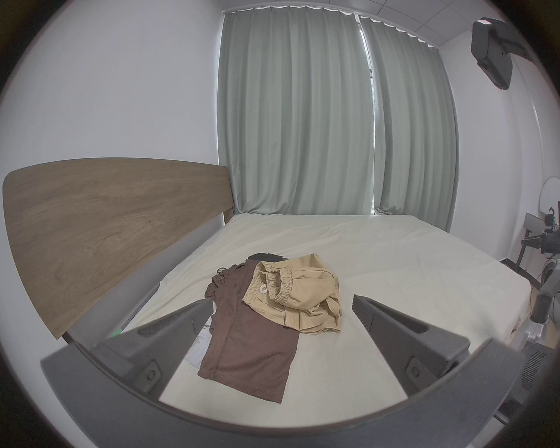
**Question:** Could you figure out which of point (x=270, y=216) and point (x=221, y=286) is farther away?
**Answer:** Point (x=270, y=216) sits farther back.

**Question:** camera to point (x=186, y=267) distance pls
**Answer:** Roughly 58.6 cm from the viewpoint.

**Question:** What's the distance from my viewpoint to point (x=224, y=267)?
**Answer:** Maybe 59.3 cm.

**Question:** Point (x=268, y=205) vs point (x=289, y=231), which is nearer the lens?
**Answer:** Point (x=289, y=231), I think.

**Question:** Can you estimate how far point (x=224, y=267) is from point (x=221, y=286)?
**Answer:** 16.0 cm

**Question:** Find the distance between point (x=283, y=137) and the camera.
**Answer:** Its depth is about 128.4 cm.

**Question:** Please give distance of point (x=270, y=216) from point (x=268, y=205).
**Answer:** Just about 13.6 cm.

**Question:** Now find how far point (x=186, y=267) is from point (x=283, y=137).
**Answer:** About 129.1 cm, straight-line.

